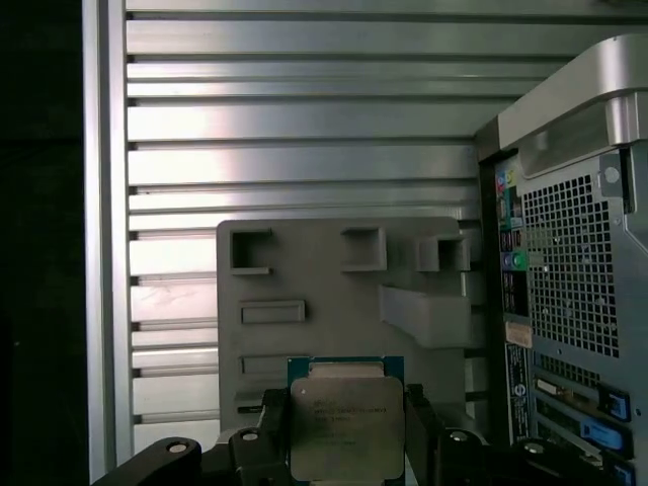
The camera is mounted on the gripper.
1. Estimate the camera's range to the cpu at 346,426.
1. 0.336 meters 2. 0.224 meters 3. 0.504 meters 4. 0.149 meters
4
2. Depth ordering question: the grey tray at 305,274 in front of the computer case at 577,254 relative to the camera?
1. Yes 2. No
2
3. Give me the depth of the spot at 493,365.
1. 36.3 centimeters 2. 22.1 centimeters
1
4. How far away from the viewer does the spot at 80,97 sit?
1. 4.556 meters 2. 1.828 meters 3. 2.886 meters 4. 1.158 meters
4
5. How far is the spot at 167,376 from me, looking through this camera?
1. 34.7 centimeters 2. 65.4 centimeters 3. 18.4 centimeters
1
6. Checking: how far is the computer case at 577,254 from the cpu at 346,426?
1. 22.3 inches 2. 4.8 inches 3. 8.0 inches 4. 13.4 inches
3
